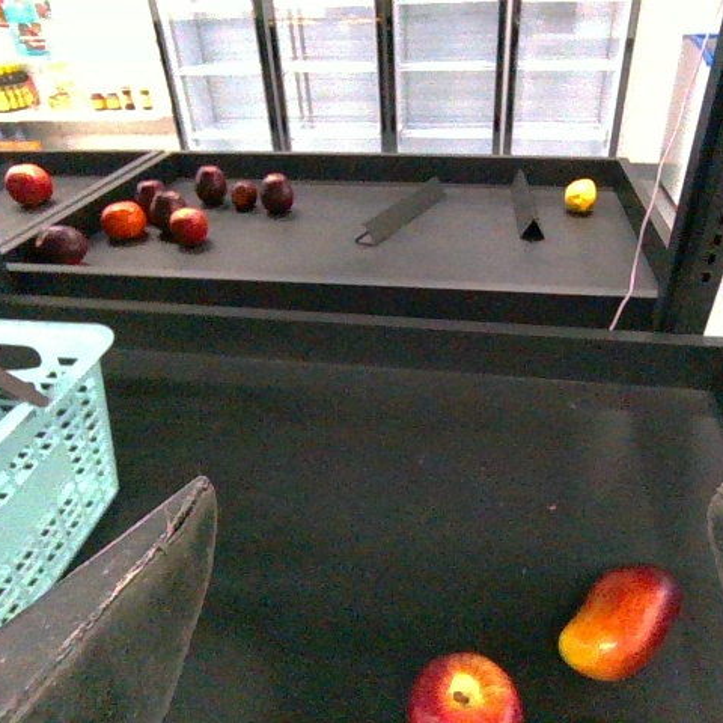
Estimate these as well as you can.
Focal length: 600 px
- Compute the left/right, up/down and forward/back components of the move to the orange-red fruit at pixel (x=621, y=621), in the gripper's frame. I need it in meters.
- right 0.150 m, then down 0.324 m, then forward 0.221 m
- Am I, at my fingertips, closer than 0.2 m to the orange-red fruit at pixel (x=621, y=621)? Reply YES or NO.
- NO
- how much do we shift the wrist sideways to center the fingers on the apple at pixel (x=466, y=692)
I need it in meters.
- right 0.027 m
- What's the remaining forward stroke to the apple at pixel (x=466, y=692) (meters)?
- 0.163 m
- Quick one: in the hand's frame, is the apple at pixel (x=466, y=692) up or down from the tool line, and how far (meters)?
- down 0.320 m
